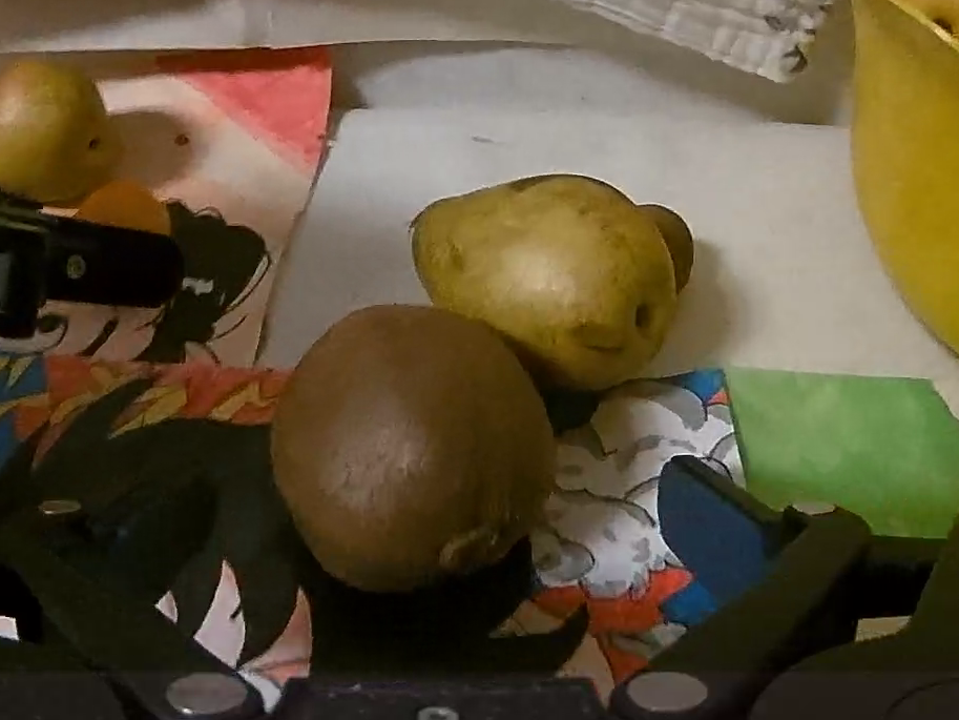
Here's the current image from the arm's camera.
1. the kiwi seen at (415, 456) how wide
54mm
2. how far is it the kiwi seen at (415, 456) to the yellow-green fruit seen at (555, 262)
57mm
